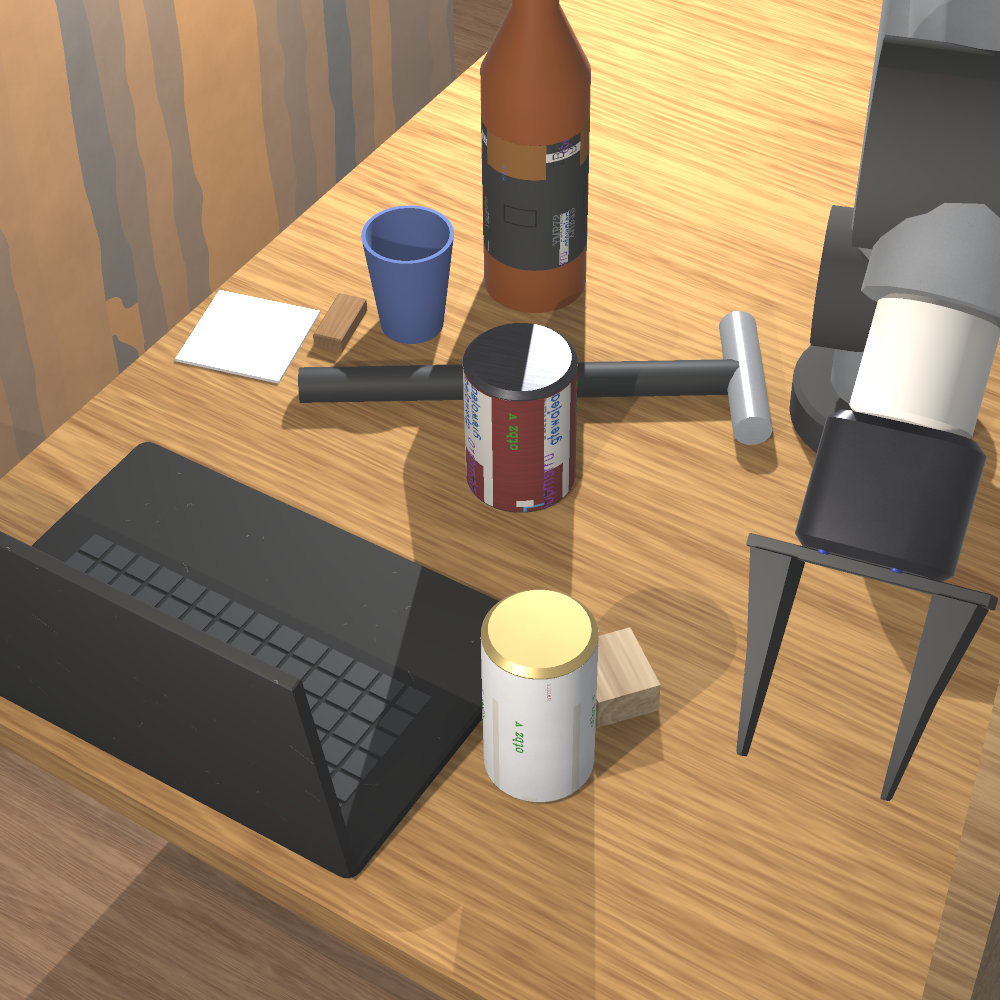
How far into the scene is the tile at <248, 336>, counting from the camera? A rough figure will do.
1.6 m
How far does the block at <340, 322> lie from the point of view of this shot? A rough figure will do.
1.6 m
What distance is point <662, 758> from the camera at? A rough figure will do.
1.3 m
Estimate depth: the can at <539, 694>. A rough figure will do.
1.2 m
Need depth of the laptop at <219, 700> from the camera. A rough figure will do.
1.1 m
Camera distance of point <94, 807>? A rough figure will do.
2.1 m
